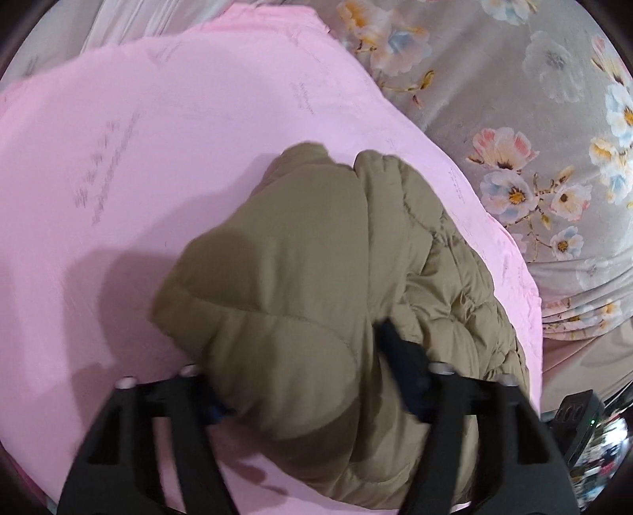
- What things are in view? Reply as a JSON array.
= ["puffer jacket", "pink sheet", "floral fabric", "black gripper fingers"]
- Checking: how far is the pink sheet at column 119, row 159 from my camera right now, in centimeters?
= 11.5
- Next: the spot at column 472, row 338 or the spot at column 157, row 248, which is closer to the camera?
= spot at column 157, row 248
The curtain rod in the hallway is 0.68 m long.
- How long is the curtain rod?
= 0.68 m
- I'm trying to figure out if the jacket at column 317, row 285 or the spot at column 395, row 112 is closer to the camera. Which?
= jacket at column 317, row 285
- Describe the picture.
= A gripper's black fingers reach toward a bunched-up olive-tan puffer jacket on a pink sheet, with grey floral fabric behind it.
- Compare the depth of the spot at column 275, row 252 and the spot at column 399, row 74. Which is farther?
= spot at column 399, row 74
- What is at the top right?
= It is a grey fabric with a floral print.
